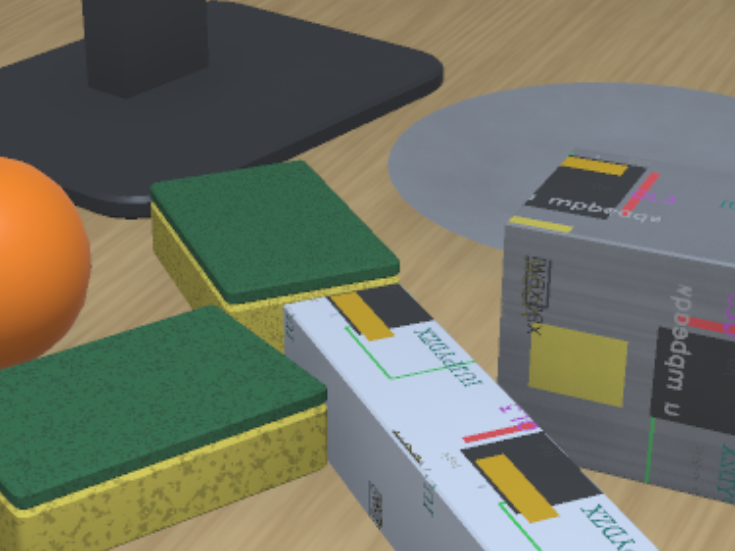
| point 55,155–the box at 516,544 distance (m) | 0.36 |
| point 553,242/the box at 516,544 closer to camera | box at 516,544 |
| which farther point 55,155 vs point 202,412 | point 55,155 |
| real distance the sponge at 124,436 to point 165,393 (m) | 0.03 |
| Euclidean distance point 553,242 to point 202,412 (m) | 0.11 |
